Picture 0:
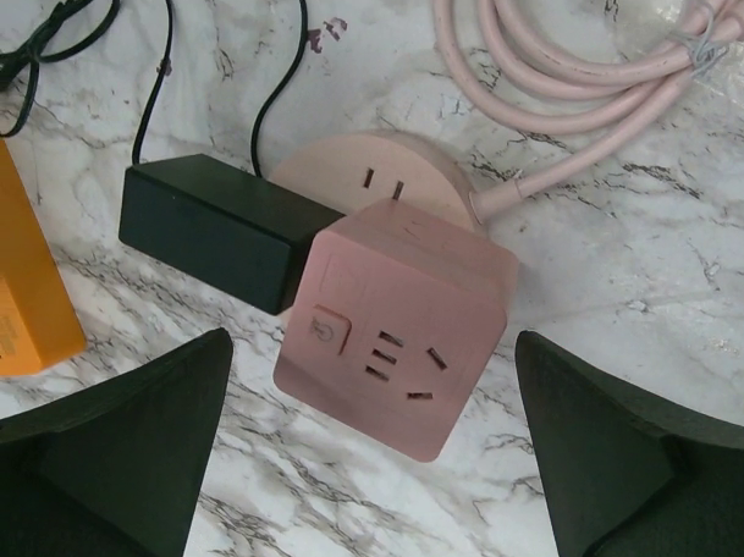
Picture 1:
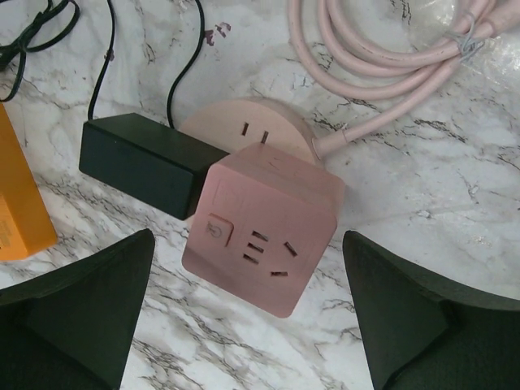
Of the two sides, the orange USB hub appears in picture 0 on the left.
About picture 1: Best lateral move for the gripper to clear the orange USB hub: right.
